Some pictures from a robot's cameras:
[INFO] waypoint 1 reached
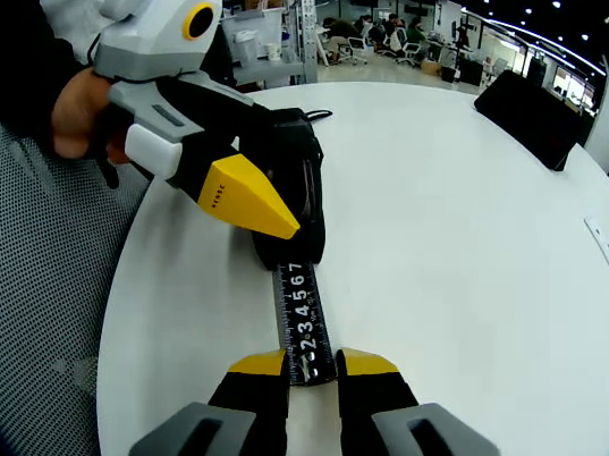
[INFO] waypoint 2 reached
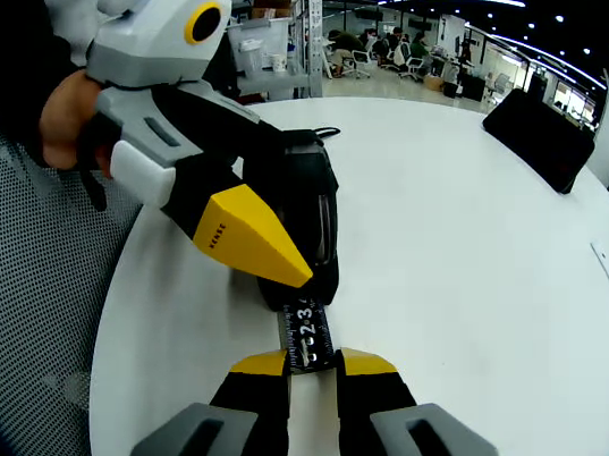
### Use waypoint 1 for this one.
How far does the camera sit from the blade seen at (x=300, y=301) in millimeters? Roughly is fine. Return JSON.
{"estimate_mm": 127}

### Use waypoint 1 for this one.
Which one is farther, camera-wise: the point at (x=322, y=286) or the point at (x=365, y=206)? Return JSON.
{"estimate": "point at (x=365, y=206)"}

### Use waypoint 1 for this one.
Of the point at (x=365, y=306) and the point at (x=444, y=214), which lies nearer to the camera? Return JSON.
{"estimate": "point at (x=365, y=306)"}

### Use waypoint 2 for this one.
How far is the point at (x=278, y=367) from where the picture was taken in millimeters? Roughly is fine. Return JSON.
{"estimate_mm": 82}

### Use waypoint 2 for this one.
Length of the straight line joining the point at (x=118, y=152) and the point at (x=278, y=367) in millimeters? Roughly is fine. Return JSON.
{"estimate_mm": 108}

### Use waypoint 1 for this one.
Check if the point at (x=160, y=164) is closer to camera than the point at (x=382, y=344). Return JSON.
{"estimate": true}

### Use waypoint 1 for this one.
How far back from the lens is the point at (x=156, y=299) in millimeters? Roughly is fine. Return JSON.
{"estimate_mm": 147}

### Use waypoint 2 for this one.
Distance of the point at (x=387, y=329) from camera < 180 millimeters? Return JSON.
{"estimate": true}

